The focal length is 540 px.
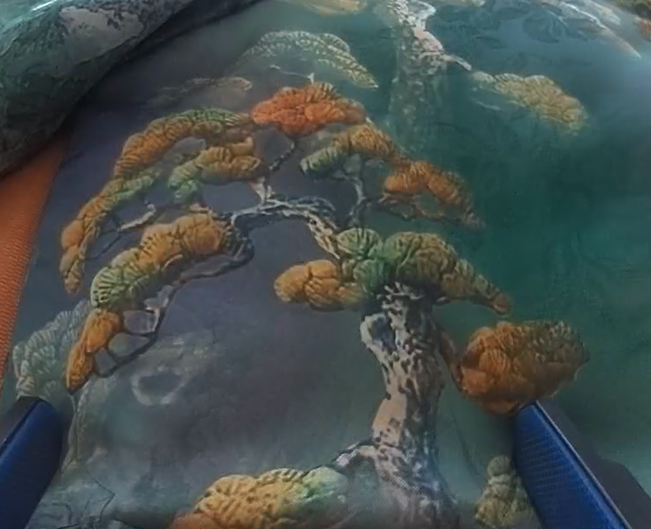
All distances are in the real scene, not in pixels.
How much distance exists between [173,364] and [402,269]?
0.053m

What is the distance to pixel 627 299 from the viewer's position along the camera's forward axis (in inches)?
4.51

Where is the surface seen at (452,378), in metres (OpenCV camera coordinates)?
(0.026, 0.023, 0.107)

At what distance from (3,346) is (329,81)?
0.113m

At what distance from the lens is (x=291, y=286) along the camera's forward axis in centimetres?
11.4

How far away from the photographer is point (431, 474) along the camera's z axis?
0.305 ft

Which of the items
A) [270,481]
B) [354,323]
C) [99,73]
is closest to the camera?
[270,481]

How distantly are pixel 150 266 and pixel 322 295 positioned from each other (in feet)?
0.129

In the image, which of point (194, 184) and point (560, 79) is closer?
point (194, 184)

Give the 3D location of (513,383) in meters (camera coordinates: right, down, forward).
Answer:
(0.040, 0.025, 0.108)

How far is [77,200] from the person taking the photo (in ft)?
0.440

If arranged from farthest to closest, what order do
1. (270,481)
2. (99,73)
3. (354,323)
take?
(99,73) > (354,323) > (270,481)

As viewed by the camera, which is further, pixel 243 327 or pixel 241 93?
pixel 241 93

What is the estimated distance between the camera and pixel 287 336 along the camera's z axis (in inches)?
4.23

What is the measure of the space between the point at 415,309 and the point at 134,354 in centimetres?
6.0

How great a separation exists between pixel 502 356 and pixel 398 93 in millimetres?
80

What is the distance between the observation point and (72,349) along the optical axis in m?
0.107

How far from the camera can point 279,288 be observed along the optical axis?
0.114m

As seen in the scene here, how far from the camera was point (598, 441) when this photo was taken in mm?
100

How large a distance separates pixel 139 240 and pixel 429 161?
0.247 feet

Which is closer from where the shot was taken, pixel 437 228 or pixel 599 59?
pixel 437 228

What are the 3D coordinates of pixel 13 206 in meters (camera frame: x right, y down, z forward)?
(-0.089, -0.016, 0.137)

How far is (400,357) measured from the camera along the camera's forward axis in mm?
107
